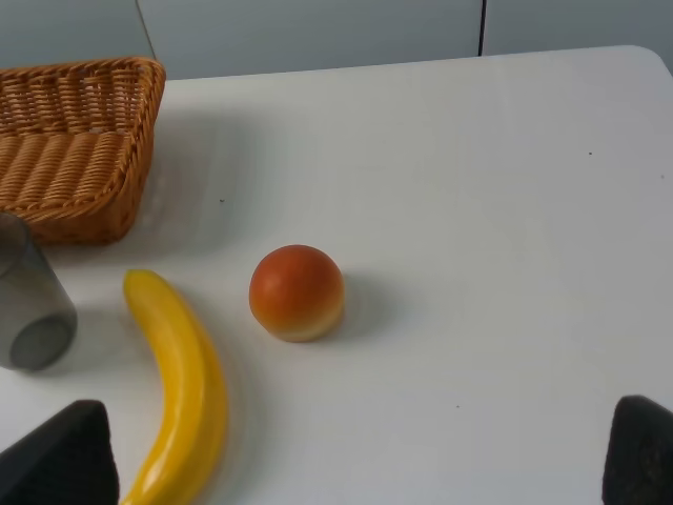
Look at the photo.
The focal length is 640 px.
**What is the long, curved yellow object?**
A banana

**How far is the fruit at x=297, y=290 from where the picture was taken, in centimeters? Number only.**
41.3

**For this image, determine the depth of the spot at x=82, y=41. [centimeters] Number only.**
92.6

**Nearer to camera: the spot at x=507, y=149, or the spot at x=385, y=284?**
spot at x=385, y=284

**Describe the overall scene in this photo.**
A white tabletop holds a round red-orange fruit, a curved yellow banana, a brown wicker basket and a grey see-through cup. The items are mostly towards the left, leaving the right side of the table largely empty. Dark gripper fingers show at the lower left and right edges, and grey panels stand behind the table.

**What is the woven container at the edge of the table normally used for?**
Holding or carrying items

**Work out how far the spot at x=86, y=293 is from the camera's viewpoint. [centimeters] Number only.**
48.6

